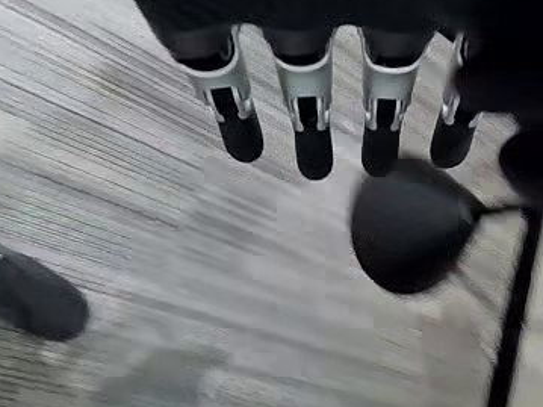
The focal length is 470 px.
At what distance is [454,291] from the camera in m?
0.785

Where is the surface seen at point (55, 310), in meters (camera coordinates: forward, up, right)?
(0.583, -0.126, -0.247)

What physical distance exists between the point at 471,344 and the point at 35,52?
772mm

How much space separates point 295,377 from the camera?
26.34 inches

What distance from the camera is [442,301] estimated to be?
776 mm

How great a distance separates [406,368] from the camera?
73.7cm

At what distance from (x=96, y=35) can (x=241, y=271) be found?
1.144ft

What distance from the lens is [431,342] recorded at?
75.9cm

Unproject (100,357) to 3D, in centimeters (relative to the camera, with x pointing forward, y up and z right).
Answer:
(59.0, -18.6, -20.2)

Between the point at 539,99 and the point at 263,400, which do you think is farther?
the point at 263,400

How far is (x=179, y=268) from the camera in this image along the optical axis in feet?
2.084

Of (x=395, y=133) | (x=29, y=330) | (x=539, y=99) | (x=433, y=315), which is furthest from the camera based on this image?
(x=433, y=315)

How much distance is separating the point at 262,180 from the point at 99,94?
23.0cm

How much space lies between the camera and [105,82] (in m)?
0.637

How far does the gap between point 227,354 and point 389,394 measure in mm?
277

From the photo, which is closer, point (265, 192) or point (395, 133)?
point (395, 133)

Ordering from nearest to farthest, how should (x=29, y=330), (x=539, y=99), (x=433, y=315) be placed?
(x=539, y=99), (x=29, y=330), (x=433, y=315)

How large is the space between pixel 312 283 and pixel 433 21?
63.6 centimetres

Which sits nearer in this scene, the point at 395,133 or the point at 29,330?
the point at 395,133

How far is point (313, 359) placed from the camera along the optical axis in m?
0.683

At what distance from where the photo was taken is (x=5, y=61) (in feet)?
1.985

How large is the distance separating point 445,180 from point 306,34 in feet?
2.466

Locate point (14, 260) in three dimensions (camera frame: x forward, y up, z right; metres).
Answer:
(0.577, -0.067, -0.286)
